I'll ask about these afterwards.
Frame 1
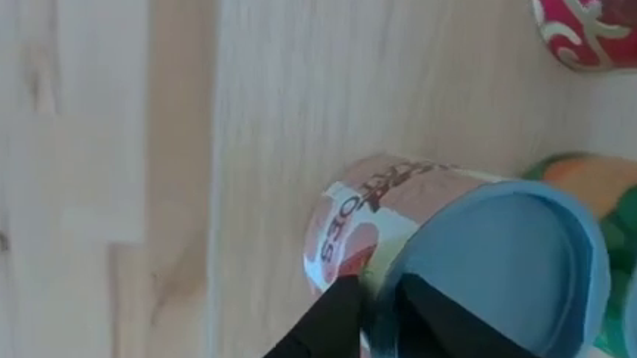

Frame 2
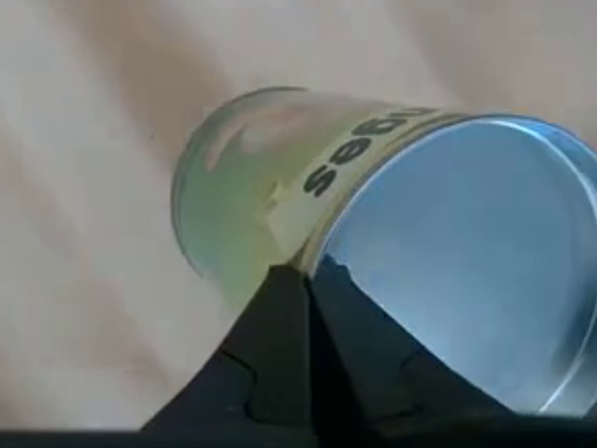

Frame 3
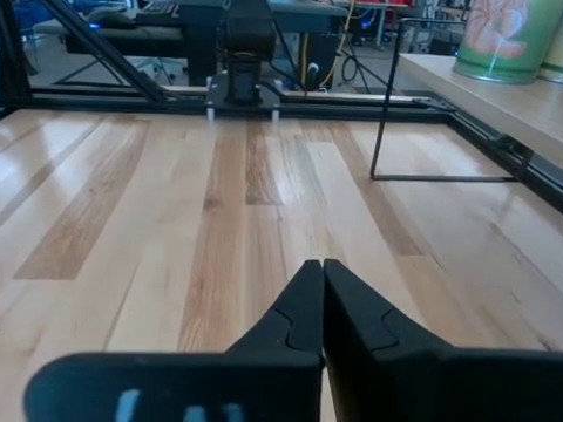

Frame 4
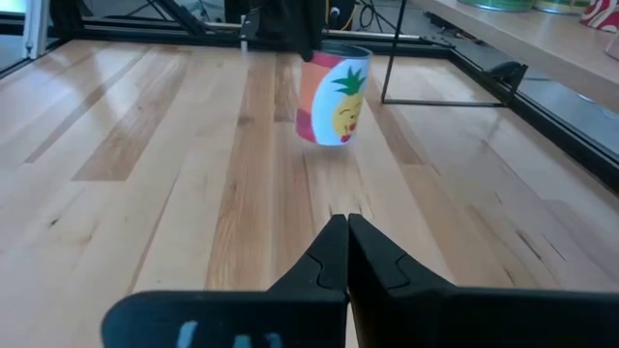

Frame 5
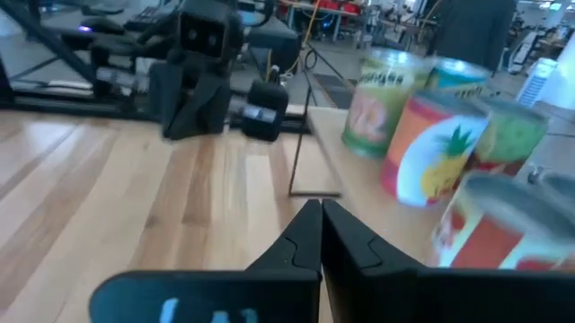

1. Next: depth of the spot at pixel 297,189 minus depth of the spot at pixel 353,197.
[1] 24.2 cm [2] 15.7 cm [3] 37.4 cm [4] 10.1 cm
[1]
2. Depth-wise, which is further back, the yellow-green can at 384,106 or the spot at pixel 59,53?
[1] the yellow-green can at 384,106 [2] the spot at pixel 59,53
[2]
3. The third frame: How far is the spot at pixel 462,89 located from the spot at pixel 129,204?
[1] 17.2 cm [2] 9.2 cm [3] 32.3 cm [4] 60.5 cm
[3]
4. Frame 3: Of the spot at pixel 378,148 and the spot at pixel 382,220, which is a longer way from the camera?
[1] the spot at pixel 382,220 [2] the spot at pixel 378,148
[2]
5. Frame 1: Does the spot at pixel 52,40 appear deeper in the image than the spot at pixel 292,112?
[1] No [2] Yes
[2]
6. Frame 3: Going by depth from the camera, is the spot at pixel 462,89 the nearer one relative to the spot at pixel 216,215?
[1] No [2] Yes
[2]
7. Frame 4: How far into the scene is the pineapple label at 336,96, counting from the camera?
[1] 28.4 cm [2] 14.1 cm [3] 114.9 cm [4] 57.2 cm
[1]
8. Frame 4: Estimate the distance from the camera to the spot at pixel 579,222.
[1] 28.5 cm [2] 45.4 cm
[1]
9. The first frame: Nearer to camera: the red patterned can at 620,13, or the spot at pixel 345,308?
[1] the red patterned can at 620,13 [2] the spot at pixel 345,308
[2]
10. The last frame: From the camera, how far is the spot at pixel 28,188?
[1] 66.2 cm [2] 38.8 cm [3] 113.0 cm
[2]
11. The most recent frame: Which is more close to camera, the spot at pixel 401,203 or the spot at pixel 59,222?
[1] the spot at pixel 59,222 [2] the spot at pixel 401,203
[2]
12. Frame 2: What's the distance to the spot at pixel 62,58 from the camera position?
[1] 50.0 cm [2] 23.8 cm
[2]
